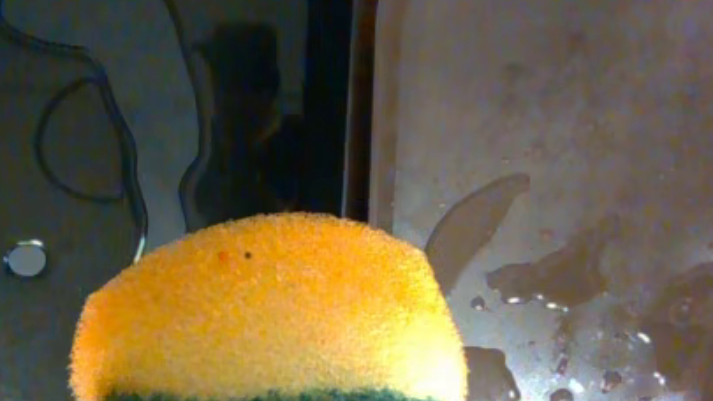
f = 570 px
Input: Guess how far point (483, 36) is from the lens.
Output: about 21.0 cm
Input: Which one's nearer, point (293, 155) or point (132, 310)?
Output: point (132, 310)
Input: Please tell me the depth of point (662, 194) as seen from the camera.
Output: about 24.0 cm
